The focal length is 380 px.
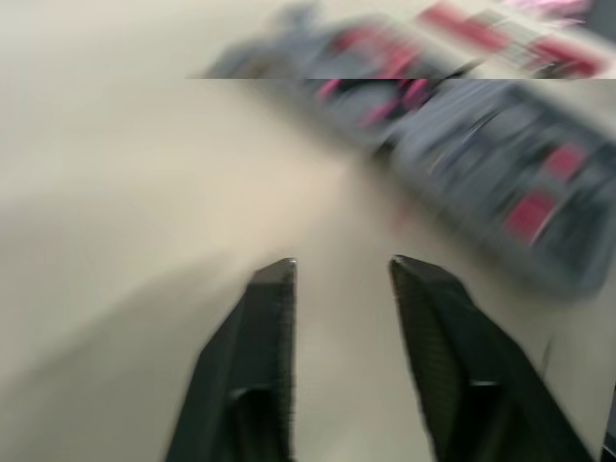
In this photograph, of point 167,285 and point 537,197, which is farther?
point 537,197

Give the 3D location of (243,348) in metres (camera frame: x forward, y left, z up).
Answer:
(0.063, 0.012, -0.018)

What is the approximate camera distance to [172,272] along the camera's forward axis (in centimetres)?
14.4

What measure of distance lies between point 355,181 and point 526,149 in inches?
5.23

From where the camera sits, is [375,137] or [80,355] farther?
[375,137]

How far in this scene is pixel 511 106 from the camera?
0.284 meters

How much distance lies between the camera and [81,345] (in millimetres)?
119

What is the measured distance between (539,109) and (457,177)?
0.146 metres

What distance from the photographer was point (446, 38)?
370mm

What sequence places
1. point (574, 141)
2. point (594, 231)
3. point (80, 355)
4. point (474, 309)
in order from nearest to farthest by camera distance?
point (474, 309) < point (80, 355) < point (594, 231) < point (574, 141)

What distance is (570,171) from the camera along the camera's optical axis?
246 mm

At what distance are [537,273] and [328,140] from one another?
12.6 centimetres

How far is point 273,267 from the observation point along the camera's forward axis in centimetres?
8.8

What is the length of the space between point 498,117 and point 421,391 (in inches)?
9.79

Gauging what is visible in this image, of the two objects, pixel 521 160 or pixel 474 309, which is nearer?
pixel 474 309

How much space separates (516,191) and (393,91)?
0.102m

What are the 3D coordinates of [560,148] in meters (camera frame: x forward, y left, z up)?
(0.262, -0.173, 0.062)

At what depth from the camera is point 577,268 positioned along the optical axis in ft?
0.606

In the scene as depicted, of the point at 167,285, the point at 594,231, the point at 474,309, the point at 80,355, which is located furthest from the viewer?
the point at 594,231

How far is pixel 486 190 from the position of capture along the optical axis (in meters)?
0.208

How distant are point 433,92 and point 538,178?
0.298 ft

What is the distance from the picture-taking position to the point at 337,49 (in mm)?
272

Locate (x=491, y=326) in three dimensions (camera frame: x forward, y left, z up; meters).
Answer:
(0.067, -0.032, -0.016)
